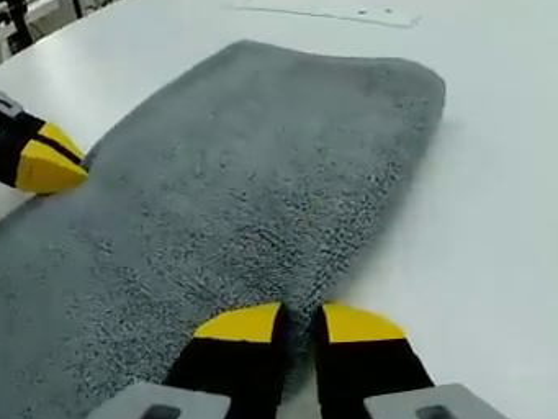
Input: Distance of the spot at pixel (352, 49) from the lens?
Output: Approx. 288 mm
Input: Distance of the spot at pixel (292, 279) from the lens?
Output: Approx. 127 mm
Input: Distance of the spot at pixel (426, 77) from the lens?
Output: Approx. 189 mm
Input: Distance of the spot at pixel (82, 113) from the lens?
Output: Approx. 278 mm
Input: Distance of the spot at pixel (257, 324) from the lens?
Output: Approx. 98 mm
